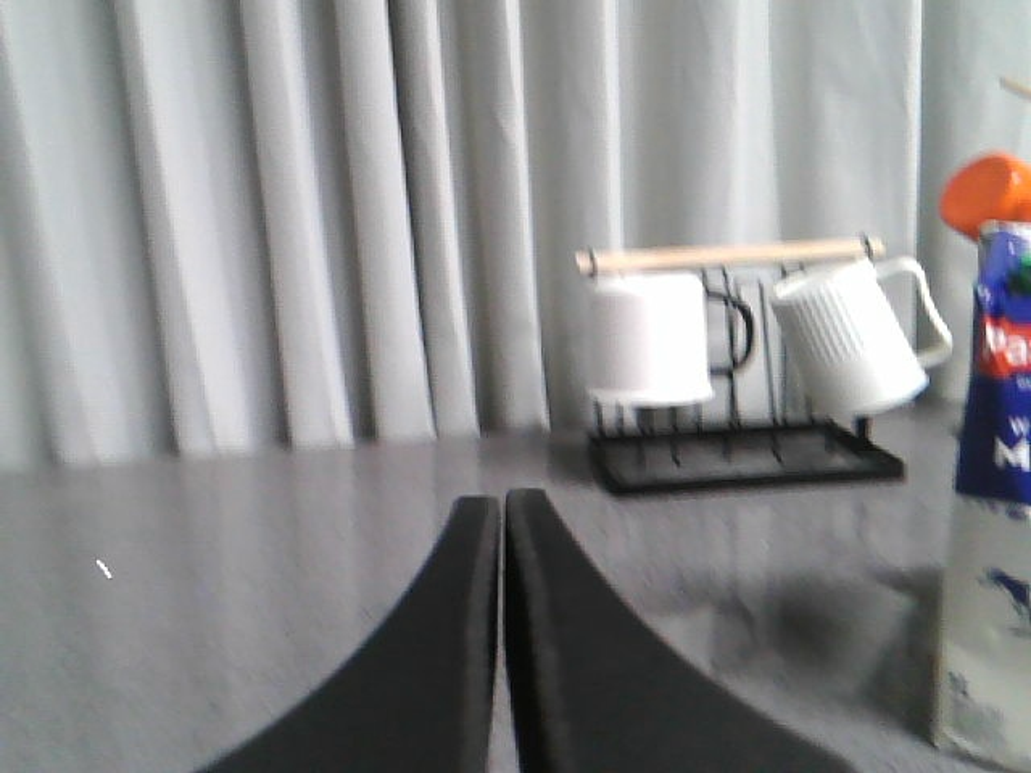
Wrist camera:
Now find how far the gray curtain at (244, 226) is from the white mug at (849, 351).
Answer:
54 cm
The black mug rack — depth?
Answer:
71 cm
